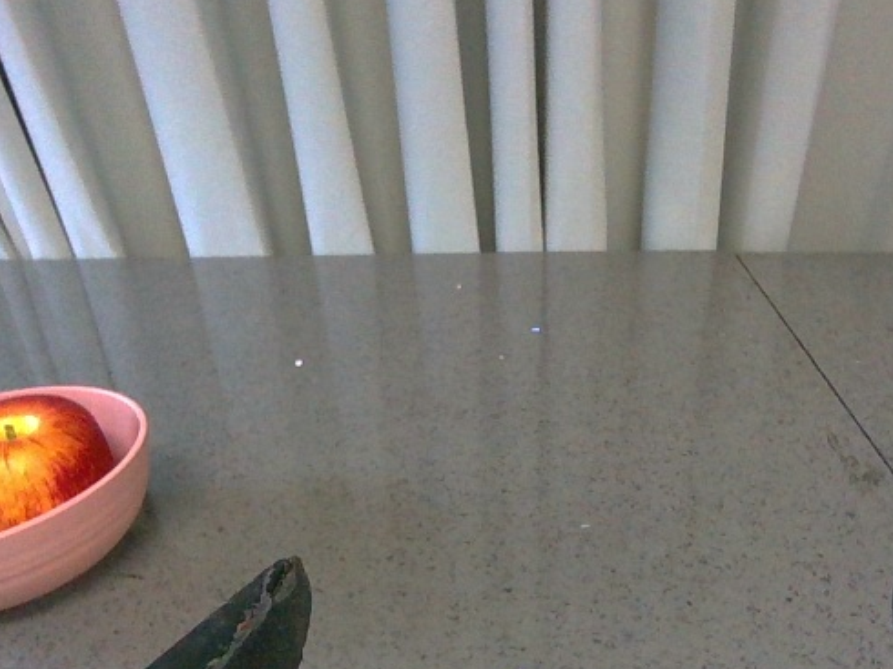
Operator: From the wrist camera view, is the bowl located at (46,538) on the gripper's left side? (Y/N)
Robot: Y
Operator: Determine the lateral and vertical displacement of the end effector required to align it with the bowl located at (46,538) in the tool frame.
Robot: 0.201 meters to the left, 0.122 meters down
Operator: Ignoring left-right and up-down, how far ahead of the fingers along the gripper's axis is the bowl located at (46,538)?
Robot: roughly 0.150 meters
